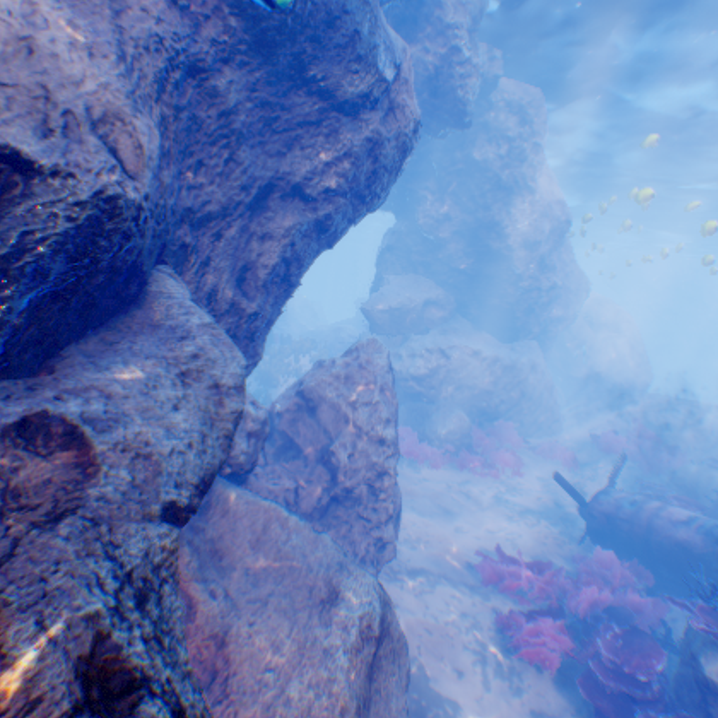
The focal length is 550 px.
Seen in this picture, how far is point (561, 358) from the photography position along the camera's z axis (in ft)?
93.2

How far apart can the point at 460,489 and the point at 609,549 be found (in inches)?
179

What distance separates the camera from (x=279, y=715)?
5.27 metres

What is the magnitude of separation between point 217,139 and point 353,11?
2.75 meters

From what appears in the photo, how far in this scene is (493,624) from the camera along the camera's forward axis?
10.1m

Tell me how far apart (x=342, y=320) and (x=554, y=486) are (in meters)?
21.0

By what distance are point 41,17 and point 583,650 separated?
10.7 meters

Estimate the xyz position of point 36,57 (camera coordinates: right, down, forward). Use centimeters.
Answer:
(-233, -219, 377)

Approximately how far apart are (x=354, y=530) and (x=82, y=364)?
6.47 metres

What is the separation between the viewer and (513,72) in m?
17.4

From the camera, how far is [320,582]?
265 inches

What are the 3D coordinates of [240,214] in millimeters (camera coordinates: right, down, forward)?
(-1546, -1921, 7002)

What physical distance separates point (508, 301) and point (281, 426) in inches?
519

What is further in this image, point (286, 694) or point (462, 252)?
point (462, 252)

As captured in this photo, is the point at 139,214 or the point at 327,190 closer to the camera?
the point at 139,214

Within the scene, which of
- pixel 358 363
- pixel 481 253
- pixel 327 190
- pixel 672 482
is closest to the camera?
pixel 327 190

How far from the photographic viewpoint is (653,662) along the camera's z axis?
8326mm

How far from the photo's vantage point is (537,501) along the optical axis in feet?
52.4

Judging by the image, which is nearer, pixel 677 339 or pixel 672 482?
pixel 672 482

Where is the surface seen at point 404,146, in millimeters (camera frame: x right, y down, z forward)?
(758, -3563, 8661)

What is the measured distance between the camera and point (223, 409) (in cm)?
489

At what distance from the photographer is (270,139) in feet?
23.6

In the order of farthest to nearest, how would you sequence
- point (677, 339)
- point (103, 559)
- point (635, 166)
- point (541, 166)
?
point (677, 339) → point (635, 166) → point (541, 166) → point (103, 559)
